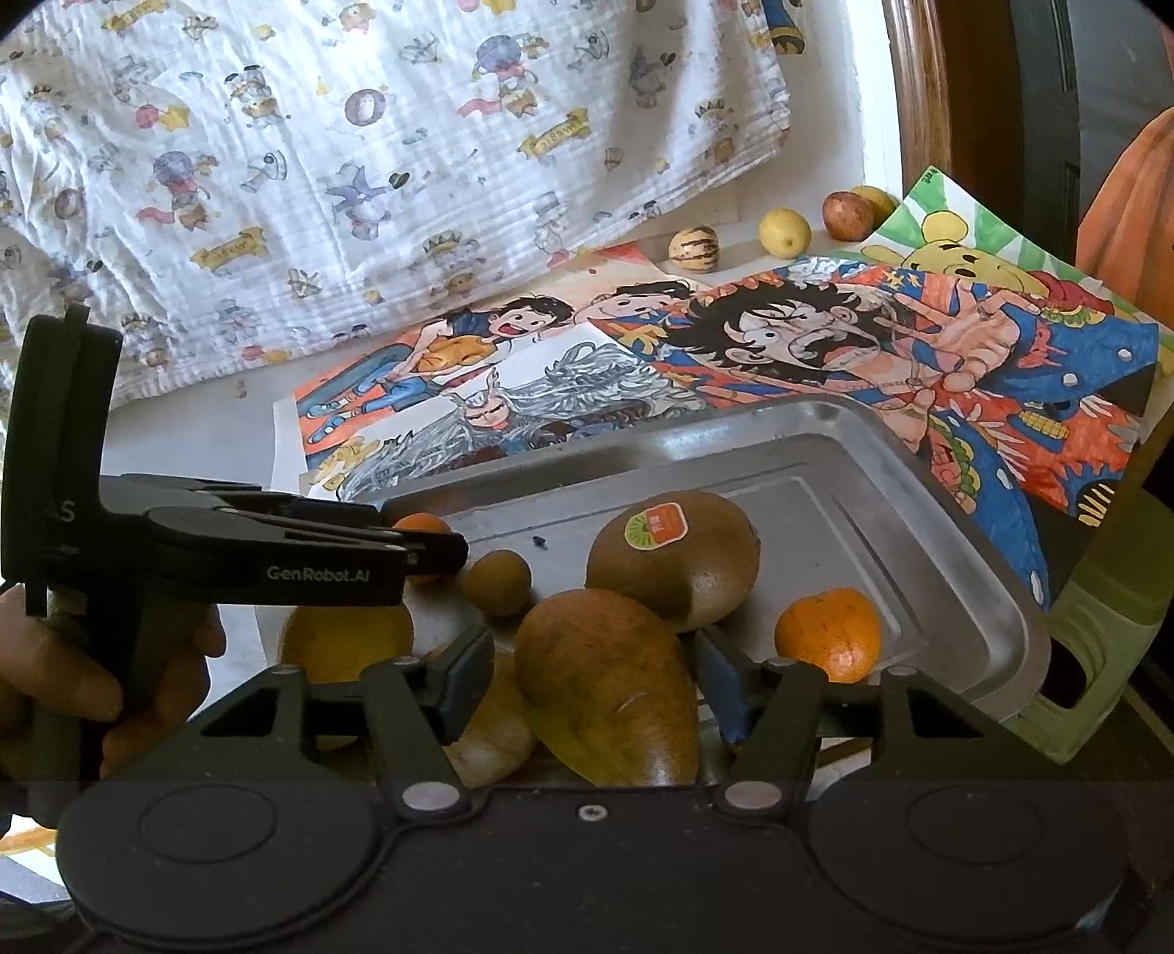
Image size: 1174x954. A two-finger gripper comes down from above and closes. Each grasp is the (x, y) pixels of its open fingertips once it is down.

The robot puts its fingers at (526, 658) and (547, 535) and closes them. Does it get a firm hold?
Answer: No

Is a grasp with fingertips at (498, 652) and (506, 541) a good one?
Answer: Yes

